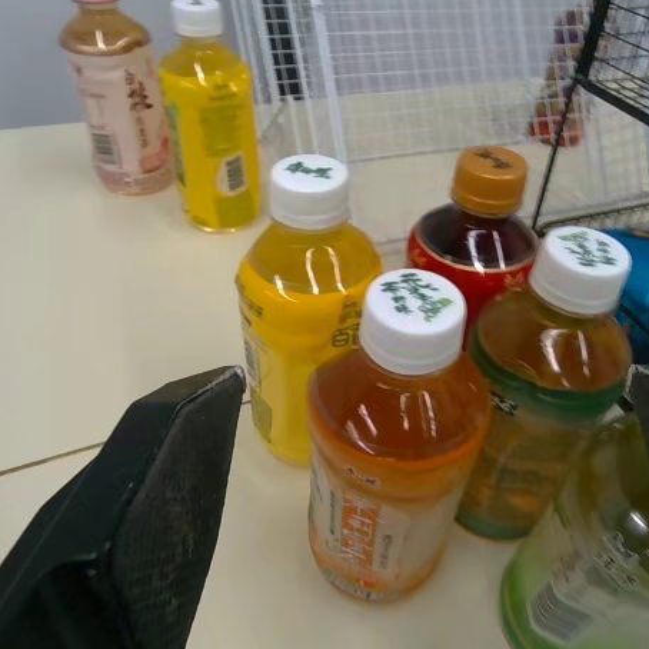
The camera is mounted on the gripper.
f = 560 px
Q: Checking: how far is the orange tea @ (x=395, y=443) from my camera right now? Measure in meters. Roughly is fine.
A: approx. 0.17 meters
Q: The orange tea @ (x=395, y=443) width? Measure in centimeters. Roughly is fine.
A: approx. 6 centimeters
